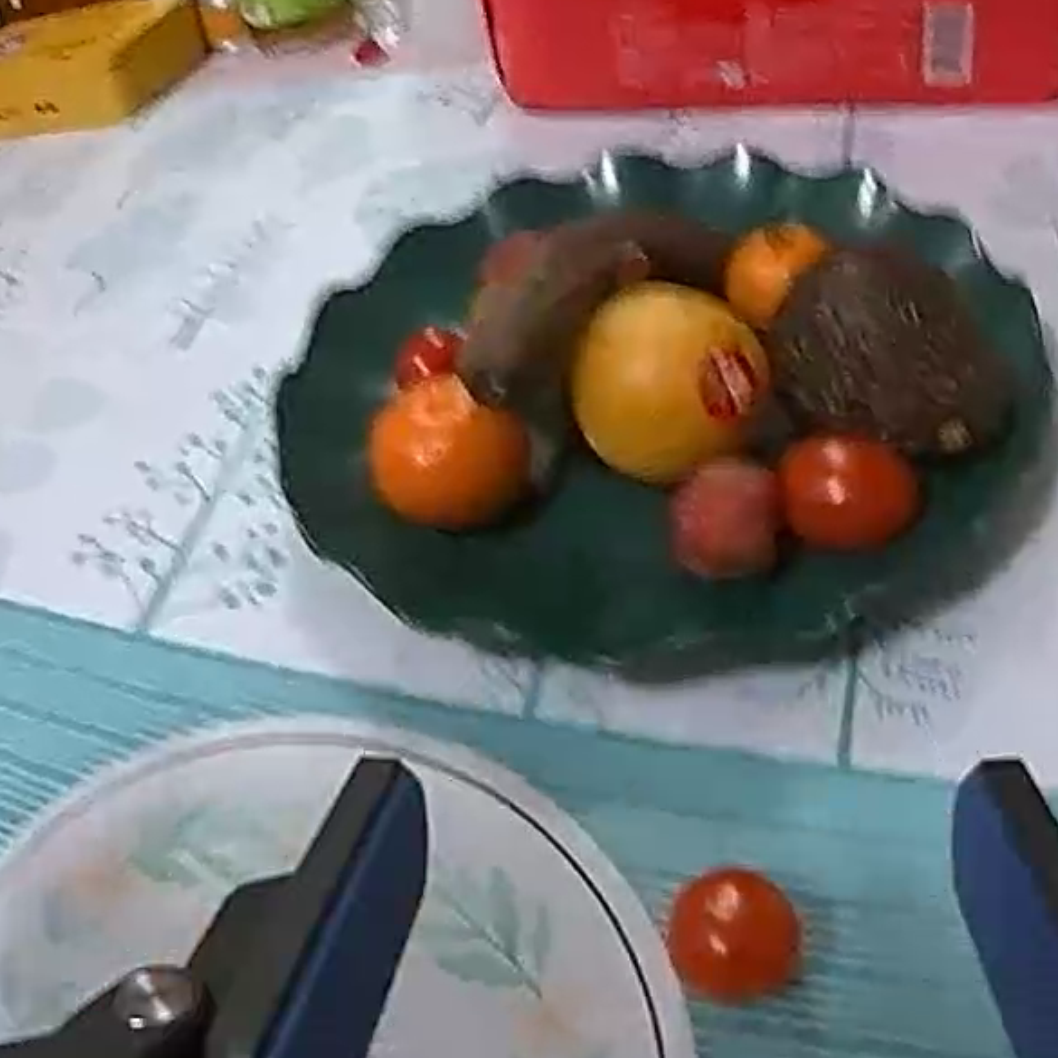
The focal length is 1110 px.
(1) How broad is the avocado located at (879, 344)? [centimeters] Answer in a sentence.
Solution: To fit around the avocado located at (879, 344), the fingers should spread 6.7 centimeters.
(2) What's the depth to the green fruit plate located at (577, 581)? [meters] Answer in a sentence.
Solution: The camera sees the green fruit plate located at (577, 581) at a depth of 0.297 meters.
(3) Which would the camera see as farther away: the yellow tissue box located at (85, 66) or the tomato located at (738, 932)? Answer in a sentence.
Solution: Of the yellow tissue box located at (85, 66) and the tomato located at (738, 932), the one farther from the camera is the yellow tissue box.
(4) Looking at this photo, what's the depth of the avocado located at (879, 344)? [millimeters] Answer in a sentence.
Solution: From the lens, the avocado located at (879, 344) is about 290 millimeters away.
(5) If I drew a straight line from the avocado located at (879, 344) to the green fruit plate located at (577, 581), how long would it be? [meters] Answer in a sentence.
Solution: The green fruit plate located at (577, 581) lies at a distance from the avocado located at (879, 344) of about 0.103 meters.
